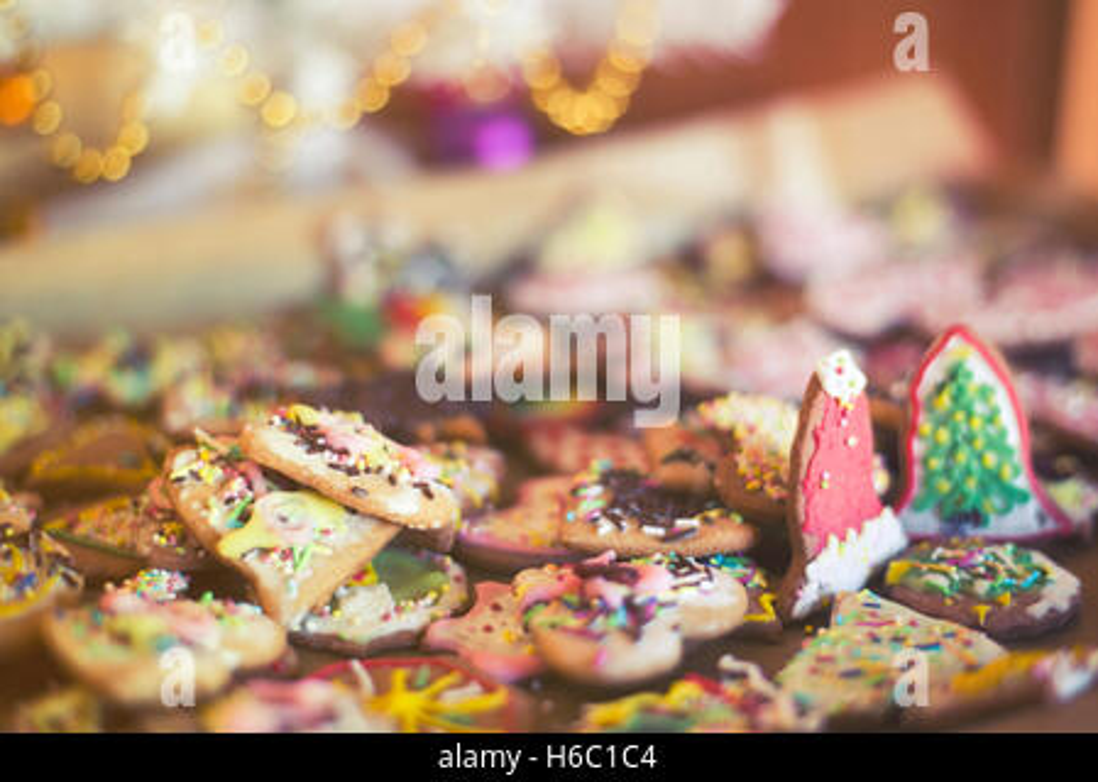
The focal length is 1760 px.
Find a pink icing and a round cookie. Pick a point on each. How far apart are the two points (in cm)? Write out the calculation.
Pink icing: pixel (840, 475), depth ≈ 51.9 cm
Round cookie: pixel (624, 614), depth ≈ 48.9 cm
Offset in the image plane ≈ 7.5 cm
Depth offset = 51.9 − 48.9 = 3.0 cm
Total distance = √(offset in the image plane² + depth offset²) = √(7.5² + 3.0²) = 8.1 cm
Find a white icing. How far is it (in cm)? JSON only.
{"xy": [849, 560], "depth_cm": 52.2}
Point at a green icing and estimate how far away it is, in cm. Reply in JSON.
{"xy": [967, 453], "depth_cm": 54.8}
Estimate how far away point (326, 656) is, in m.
0.500
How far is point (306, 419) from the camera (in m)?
0.530
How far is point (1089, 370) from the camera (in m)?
0.699
